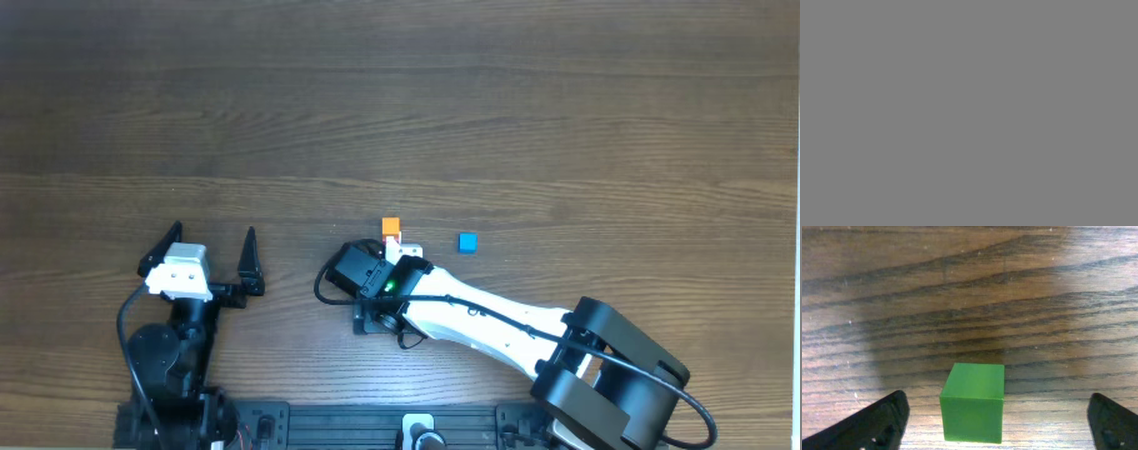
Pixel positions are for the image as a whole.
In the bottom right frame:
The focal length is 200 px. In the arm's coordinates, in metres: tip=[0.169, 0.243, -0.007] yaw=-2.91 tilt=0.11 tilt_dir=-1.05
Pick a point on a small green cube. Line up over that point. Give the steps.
Small green cube: at (974, 403)
Going straight down, the gripper lands at: (997, 402)
Gap right in the image ≈ -0.009 m
Gap up in the image ≈ 0.011 m
Image right, in the arm's axes = (cos(yaw), sin(yaw)) = (cos(-2.91), sin(-2.91)) = (-0.973, -0.230)
Image up, in the arm's axes = (-sin(yaw), cos(yaw)) = (0.230, -0.973)
Move = gap right × image right + gap up × image up = -0.009 × (-0.973, -0.230) + 0.011 × (0.230, -0.973) = (0.011, -0.009) m
Goal = tip + move = (0.169, 0.243) + (0.011, -0.009) = (0.180, 0.234) m
Distance to move = √(0.011² + (-0.009)²) = 0.014 m
Lined up before the move (within 0.02 m)? 0.014 < 0.02, so yes
